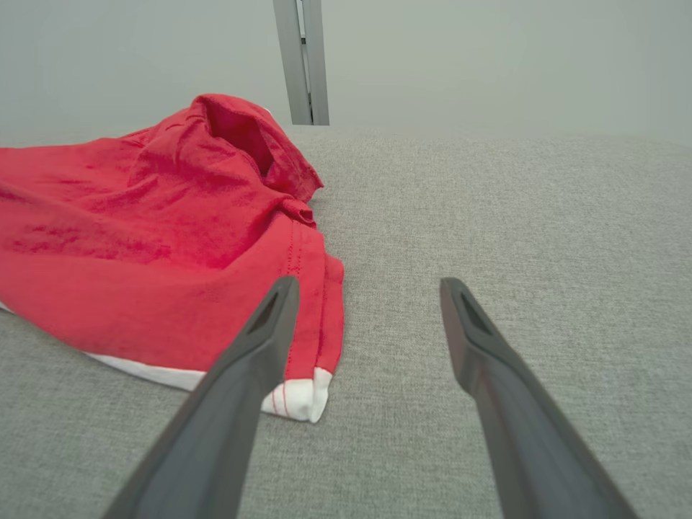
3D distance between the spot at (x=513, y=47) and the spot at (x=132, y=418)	0.693 m
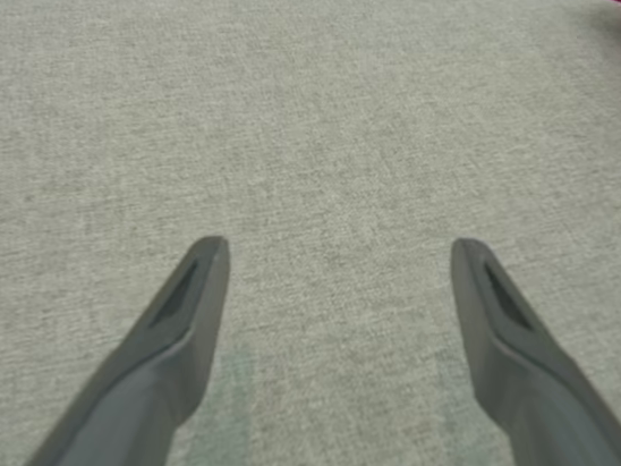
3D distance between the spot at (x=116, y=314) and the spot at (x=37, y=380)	0.021 m
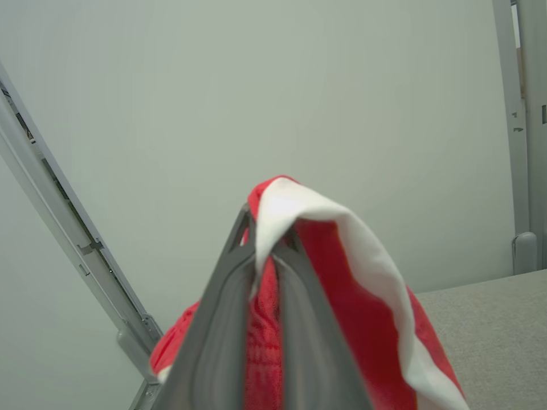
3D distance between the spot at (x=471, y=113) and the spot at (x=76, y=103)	0.809 m
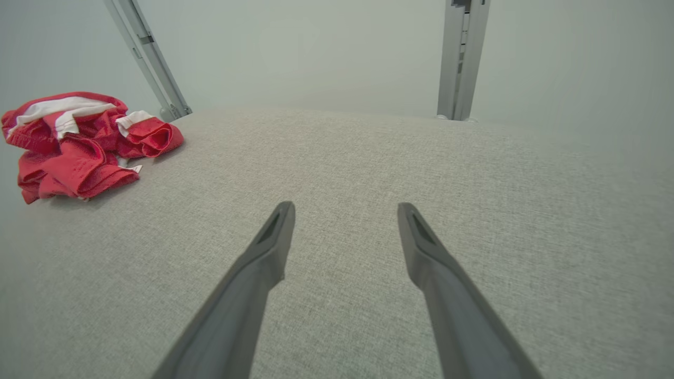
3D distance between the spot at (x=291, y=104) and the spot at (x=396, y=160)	0.612 m
